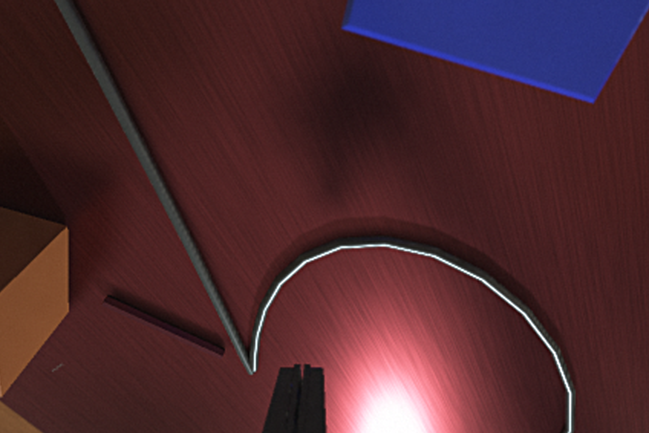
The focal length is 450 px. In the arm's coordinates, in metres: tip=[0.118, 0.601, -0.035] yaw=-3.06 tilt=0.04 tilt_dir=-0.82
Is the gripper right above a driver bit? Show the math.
Driver bit: pixel (163, 326)
Spot straight below the gripper: (320, 264)
Error right in the image ≈ -0.055 m
Error up in the image ≈ -0.027 m
Image right, in the arm's axes = (cos(yaw), sin(yaw)) = (cos(-3.06), sin(-3.06)) = (-0.997, -0.082)
Image up, in the arm's axes = (-sin(yaw), cos(yaw)) = (0.082, -0.997)
Move = error right × image right + error up × image up = -0.055 × (-0.997, -0.082) + (-0.027) × (0.082, -0.997) = (0.053, 0.031) m
New position = tip + move = (0.118, 0.601) + (0.053, 0.031) = (0.171, 0.632) m
Length of the move = √(0.053² + 0.031²) = 0.061 m
Lined up (within 0.02 m)? 0.061 ≥ 0.02, so no
